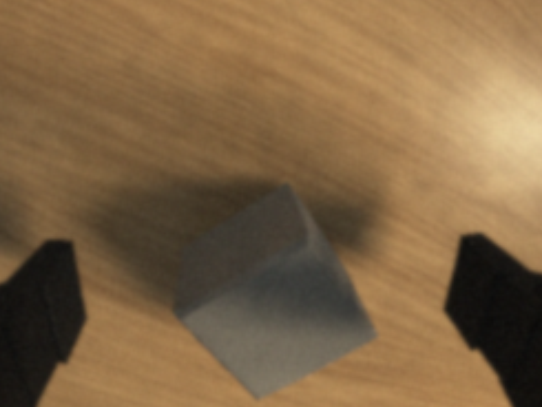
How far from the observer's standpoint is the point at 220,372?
0.144m

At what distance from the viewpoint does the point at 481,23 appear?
10.8 cm

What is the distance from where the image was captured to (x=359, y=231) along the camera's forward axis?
0.128m

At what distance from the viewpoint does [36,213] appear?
4.55 inches

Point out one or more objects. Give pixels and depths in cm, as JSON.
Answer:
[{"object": "cube", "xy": [271, 295], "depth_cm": 9.2}]

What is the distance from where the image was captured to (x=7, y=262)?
0.396 ft

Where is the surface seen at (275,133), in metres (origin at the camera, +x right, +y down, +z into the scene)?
(0.001, -0.018, 0.115)

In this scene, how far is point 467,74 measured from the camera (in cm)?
11.4

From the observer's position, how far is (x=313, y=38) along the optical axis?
106mm

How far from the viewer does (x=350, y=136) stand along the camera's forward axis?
0.117 meters
